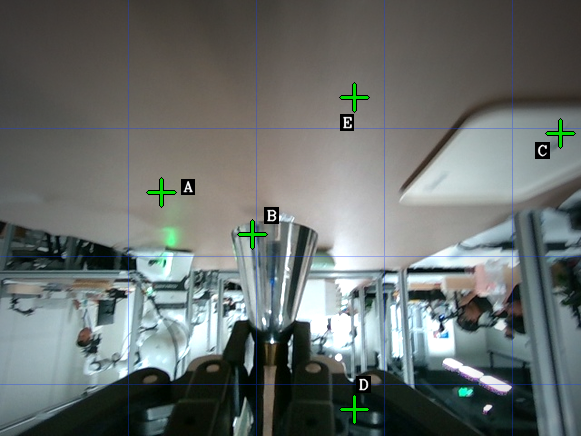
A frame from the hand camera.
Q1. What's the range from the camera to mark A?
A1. 61.6 centimetres

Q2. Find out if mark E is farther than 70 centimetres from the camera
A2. no

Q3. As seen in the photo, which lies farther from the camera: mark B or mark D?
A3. mark B

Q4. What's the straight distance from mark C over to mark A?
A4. 58.1 centimetres

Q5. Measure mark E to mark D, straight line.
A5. 29.1 centimetres

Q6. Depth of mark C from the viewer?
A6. 39.6 centimetres

